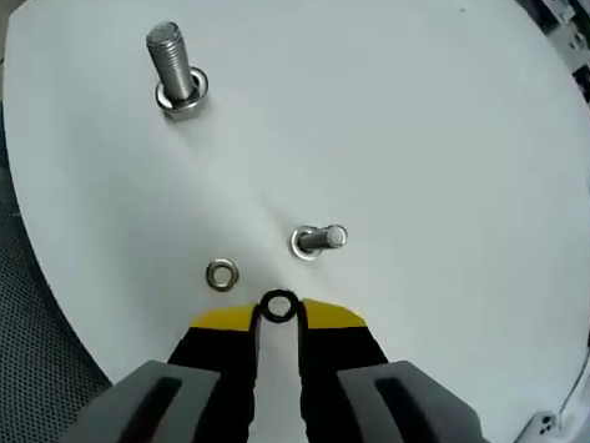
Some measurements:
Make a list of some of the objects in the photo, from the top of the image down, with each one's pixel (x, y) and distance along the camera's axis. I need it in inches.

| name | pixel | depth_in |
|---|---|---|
| silver metal bolt | [181, 87] | 5.8 |
| small metal nut | [190, 109] | 6.4 |
| silver metal bolt | [307, 242] | 5.4 |
| small metal nut | [218, 263] | 5.9 |

